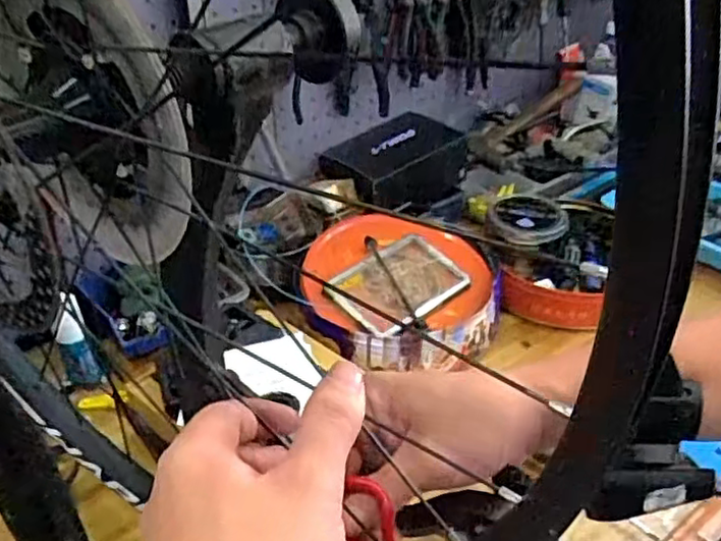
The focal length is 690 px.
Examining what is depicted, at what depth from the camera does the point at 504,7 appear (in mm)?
1327

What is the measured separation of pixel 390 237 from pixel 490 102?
504mm

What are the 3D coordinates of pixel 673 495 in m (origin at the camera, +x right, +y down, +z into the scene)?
(0.173, 0.124, 0.363)

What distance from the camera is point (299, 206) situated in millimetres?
1067

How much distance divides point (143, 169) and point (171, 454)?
0.153 meters

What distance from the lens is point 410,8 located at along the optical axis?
1182 millimetres

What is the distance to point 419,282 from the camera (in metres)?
1.001

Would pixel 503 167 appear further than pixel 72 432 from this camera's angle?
Yes

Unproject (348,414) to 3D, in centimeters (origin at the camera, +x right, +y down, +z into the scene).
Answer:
(-0.4, 5.4, 25.2)

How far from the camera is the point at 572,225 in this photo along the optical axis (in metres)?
1.134

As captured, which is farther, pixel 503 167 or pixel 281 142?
pixel 503 167

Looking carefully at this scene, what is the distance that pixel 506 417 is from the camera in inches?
13.37

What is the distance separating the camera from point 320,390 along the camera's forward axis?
0.262 metres

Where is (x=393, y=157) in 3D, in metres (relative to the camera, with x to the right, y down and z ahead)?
(0.059, -0.189, 1.233)

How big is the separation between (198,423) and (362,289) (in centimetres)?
69.1

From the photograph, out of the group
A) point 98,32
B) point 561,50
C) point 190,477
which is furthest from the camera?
point 561,50

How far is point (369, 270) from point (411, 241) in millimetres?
104

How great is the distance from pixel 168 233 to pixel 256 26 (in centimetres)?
74.6

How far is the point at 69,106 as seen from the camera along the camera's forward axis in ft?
1.091

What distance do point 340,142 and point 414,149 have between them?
13.2 cm

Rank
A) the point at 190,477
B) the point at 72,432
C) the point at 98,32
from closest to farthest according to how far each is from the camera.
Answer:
the point at 190,477 < the point at 98,32 < the point at 72,432

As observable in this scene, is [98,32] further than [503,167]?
No

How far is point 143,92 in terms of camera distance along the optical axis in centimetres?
31.7
